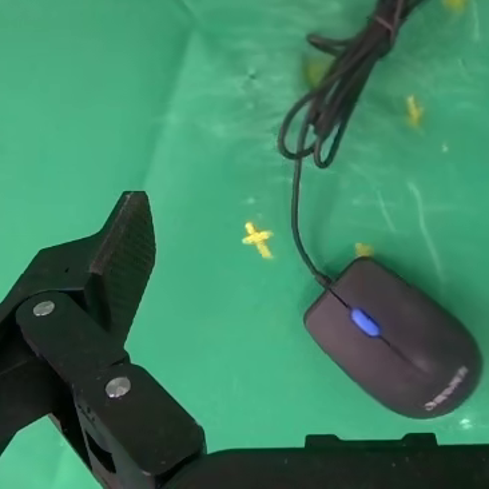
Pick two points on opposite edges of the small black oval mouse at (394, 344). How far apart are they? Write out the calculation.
Real size ≈ 6.0 cm
Endpoints: (361, 387), (431, 299)
Apparent size = √((431 - 361)² + (387 - 299)²) = 112 px
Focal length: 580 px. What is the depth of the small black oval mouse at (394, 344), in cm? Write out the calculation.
Depth = focal length × real size / apparent size = 580 × 6.0 / 112 = 31.1 cm
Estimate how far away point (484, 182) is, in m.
0.306
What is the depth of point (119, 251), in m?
0.123
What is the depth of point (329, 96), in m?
0.273
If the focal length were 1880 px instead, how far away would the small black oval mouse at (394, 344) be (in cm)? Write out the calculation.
Depth = focal length × real size / apparent size = 1880 × 6.0 / 112 = 100.7 cm
